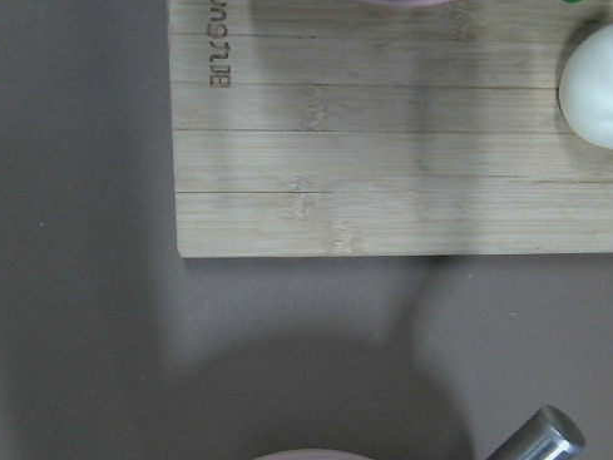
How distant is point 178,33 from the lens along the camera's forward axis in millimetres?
281

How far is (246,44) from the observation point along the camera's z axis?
0.283m

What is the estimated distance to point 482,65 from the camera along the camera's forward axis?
0.291m

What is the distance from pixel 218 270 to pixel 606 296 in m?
0.220

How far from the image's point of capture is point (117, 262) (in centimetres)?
31.0

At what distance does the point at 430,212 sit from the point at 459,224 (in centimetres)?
1.7

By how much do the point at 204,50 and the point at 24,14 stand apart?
0.091m

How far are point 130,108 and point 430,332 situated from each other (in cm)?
20.0

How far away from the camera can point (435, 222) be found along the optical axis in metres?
0.300

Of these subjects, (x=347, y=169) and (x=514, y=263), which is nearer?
(x=347, y=169)

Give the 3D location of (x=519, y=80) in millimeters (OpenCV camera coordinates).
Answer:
(108, -76, 293)

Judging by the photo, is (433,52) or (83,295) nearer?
(433,52)

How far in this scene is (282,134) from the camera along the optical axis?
290 mm

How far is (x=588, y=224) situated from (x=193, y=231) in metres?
0.208

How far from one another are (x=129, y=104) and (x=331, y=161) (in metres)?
0.106

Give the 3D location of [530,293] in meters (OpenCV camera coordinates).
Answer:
(0.127, 0.036, 0.323)

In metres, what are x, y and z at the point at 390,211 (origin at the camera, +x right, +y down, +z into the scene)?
(0.043, -0.010, 0.298)

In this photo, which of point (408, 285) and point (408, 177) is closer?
point (408, 177)

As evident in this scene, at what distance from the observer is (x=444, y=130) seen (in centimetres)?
29.4

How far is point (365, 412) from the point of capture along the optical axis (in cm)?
32.9

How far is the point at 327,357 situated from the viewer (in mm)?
323
